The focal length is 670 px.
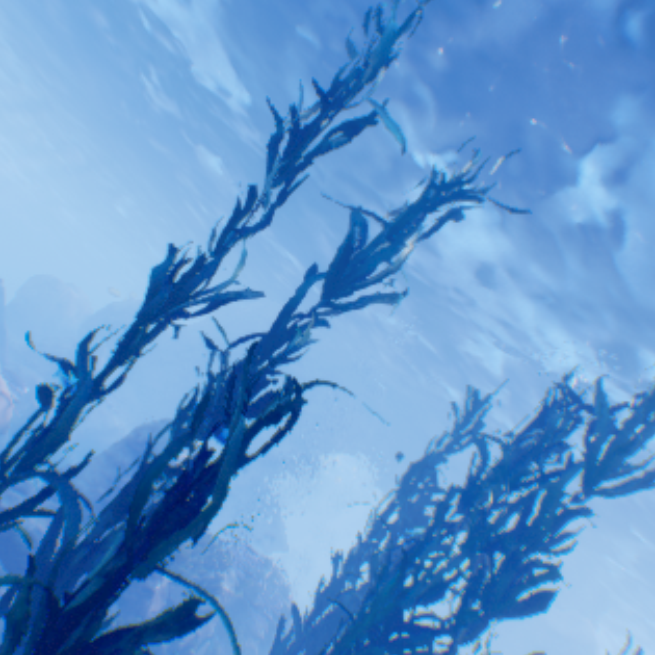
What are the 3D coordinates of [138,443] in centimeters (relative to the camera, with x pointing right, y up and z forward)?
(-438, -262, 1513)

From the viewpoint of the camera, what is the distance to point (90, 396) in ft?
16.4

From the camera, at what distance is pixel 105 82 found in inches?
1022

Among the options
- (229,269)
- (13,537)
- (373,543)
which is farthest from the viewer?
(229,269)

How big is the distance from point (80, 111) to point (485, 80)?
25.0 metres

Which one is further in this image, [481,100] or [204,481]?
[481,100]

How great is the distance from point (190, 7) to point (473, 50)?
8901 millimetres

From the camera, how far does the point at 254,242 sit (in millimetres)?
29201

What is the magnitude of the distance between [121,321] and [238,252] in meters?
6.88

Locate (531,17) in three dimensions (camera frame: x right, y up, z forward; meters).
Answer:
(3.27, 5.06, 10.78)

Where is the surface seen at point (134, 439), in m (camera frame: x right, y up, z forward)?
(-4.49, -2.54, 15.17)

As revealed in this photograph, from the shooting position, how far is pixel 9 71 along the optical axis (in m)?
34.5

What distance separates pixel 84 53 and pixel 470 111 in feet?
59.6

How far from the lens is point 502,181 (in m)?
14.6

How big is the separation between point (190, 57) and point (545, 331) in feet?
42.8

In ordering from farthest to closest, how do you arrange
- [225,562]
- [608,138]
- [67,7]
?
[67,7] > [225,562] > [608,138]

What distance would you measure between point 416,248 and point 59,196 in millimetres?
44344

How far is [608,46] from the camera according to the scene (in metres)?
10.3

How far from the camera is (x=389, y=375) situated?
31.2m

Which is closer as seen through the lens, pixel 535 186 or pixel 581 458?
pixel 581 458

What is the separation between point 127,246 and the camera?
167ft

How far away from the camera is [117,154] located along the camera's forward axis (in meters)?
33.0
